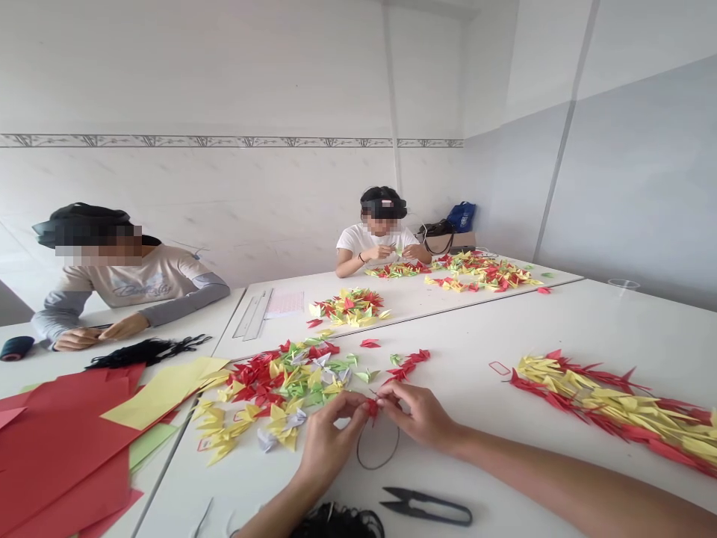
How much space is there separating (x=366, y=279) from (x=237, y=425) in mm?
728

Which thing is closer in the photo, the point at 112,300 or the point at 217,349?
the point at 217,349

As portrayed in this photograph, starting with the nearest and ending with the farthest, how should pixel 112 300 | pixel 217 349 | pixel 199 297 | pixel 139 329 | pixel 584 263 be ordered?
pixel 217 349 → pixel 139 329 → pixel 199 297 → pixel 112 300 → pixel 584 263

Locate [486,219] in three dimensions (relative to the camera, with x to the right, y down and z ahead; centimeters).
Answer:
(115.4, -59.2, 199.8)

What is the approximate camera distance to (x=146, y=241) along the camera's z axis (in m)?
1.042

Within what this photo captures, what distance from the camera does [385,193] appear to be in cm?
95.6

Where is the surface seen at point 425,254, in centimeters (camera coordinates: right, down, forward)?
(34.4, -9.6, 115.3)

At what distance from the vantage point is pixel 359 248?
1167 mm

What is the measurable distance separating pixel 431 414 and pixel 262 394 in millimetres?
317

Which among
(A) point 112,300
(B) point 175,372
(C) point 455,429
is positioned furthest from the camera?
(A) point 112,300

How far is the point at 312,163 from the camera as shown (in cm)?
180.7

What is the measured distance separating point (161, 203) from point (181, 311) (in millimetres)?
1497

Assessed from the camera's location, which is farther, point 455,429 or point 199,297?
point 199,297

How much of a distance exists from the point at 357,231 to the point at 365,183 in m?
1.089

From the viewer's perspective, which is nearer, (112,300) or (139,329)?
(139,329)

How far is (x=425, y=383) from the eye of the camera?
44.7 cm

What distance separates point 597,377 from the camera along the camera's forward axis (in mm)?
377

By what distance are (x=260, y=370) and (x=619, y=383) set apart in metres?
0.678

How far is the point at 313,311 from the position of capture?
2.507 feet

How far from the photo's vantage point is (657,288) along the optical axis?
3.738 feet

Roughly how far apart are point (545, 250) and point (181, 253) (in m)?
2.100

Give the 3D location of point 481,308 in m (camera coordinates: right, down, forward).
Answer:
(0.378, 0.160, 0.683)

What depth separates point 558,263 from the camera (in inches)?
58.11
